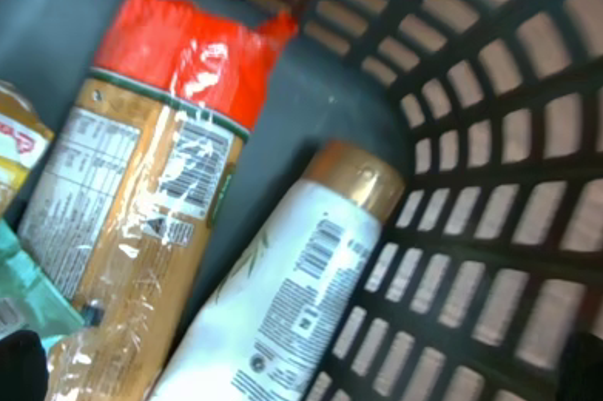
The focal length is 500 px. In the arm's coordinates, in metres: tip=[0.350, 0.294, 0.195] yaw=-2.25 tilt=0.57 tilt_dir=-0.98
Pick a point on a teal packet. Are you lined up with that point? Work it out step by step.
Teal packet: pixel (2, 301)
Going straight down, the gripper lands at: (236, 282)
Offset right in the picture ≈ -0.099 m
Offset up in the picture ≈ -0.007 m
Picture right, in the arm's axes = (cos(yaw), sin(yaw)) = (cos(-2.25), sin(-2.25)) = (-0.628, -0.778)
Picture up, in the arm's axes = (-sin(yaw), cos(yaw)) = (0.778, -0.628)
Move = offset right · picture right + offset up · picture up = -0.099 · (-0.628, -0.778) + (-0.007) · (0.778, -0.628) = (0.057, 0.081) m
Goal = tip + move = (0.350, 0.294) + (0.057, 0.081) = (0.407, 0.375) m
Length of the move = √(0.057² + 0.081²) = 0.099 m
Lined up (within 0.02 m)? 0.099 ≥ 0.02, so no
